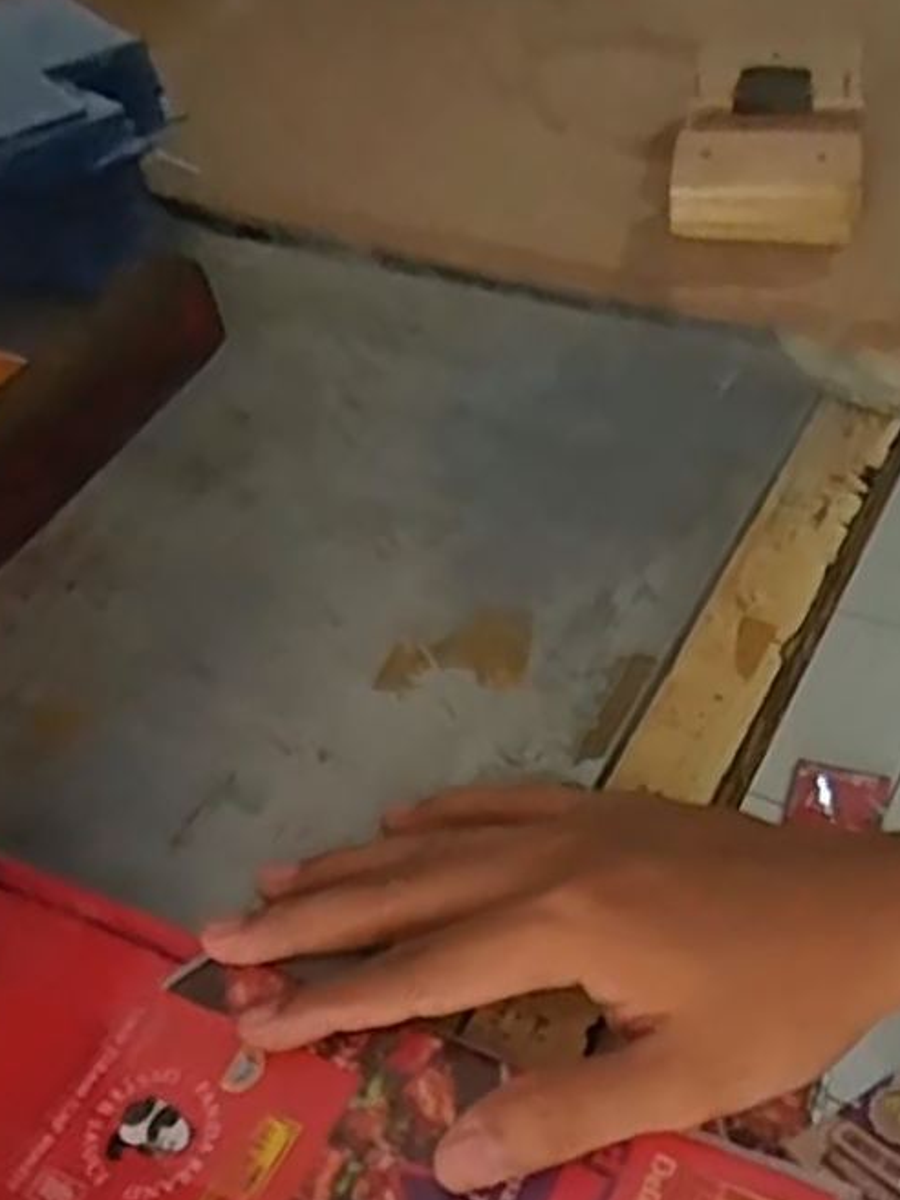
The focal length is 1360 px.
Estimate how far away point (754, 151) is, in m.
0.57
